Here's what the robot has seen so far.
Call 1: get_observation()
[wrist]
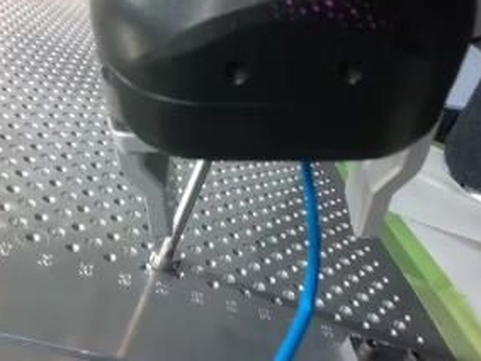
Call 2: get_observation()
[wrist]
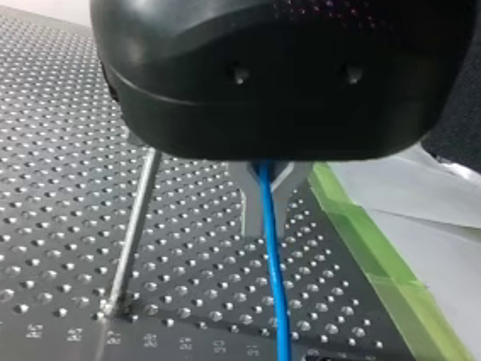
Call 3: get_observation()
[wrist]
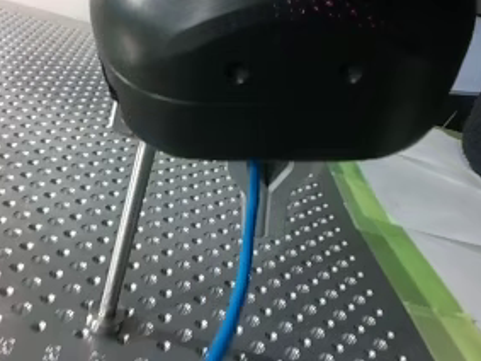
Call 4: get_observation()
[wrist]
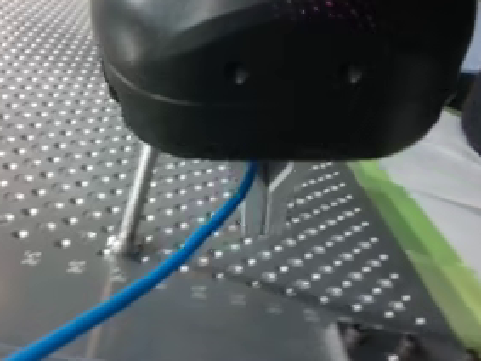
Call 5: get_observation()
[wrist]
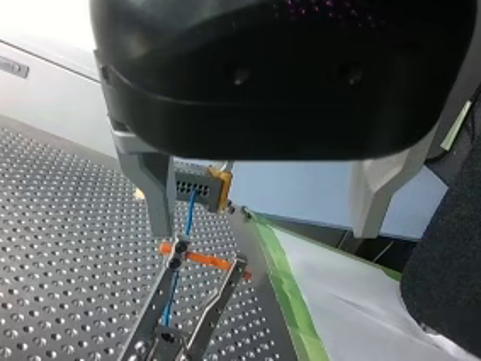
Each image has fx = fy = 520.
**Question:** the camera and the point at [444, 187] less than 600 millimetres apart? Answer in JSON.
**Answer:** {"answer": false}

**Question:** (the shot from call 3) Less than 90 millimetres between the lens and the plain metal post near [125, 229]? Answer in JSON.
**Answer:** {"answer": false}

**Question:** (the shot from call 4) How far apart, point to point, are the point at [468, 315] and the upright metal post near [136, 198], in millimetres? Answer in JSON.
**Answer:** {"answer_mm": 217}

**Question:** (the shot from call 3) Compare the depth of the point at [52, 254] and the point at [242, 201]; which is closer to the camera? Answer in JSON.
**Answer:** {"answer": "point at [52, 254]"}

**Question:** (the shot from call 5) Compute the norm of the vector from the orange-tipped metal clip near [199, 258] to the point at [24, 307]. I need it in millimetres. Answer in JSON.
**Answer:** {"answer_mm": 246}

